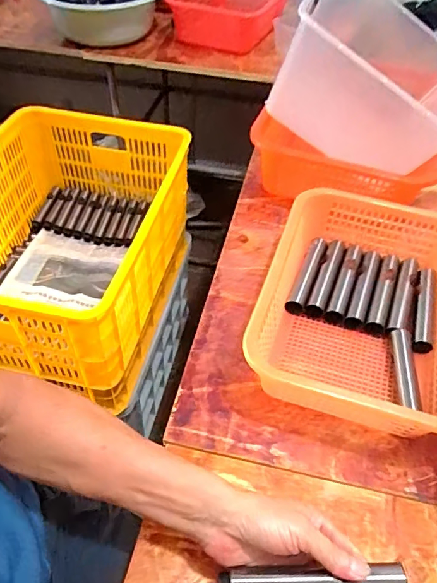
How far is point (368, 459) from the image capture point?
46.6 centimetres

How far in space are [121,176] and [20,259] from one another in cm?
33.2

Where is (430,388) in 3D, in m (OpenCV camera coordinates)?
(0.255, 0.120, 0.517)

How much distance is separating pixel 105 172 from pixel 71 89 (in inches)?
37.04

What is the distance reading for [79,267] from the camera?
3.371ft

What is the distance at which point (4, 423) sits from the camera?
1.160ft

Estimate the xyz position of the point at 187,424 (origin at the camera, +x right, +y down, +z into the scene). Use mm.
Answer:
(-36, 158, 485)

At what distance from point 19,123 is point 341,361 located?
3.107 feet

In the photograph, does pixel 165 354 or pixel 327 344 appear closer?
pixel 327 344

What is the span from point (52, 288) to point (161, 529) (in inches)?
27.99

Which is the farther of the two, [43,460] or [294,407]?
[294,407]

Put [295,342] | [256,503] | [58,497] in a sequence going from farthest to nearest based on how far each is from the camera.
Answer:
[295,342]
[58,497]
[256,503]

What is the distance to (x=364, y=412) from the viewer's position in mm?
475

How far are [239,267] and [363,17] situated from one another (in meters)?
0.83

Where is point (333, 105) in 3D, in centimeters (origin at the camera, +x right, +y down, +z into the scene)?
(18.0, -28.2, 75.2)

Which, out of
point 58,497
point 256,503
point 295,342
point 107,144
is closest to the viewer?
point 256,503

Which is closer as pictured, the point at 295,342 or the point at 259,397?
the point at 259,397

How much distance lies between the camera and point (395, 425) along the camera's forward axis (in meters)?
0.47

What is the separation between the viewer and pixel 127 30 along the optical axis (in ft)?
3.87

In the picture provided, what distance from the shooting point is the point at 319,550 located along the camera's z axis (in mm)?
316

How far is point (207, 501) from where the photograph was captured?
34.2cm

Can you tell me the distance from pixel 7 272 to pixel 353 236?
2.613 ft

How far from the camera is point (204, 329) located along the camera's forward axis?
22.83 inches
